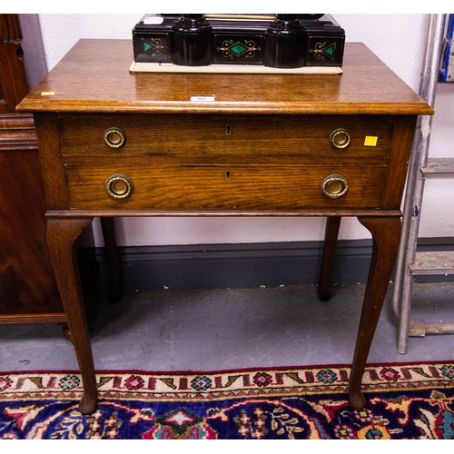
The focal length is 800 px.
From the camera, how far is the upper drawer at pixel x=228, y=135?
around 135 cm
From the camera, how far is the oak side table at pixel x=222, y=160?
around 137 cm
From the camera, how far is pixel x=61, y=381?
around 173 cm
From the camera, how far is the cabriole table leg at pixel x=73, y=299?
around 151 cm
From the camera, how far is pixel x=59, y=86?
around 137 cm
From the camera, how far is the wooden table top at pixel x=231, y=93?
around 135 cm
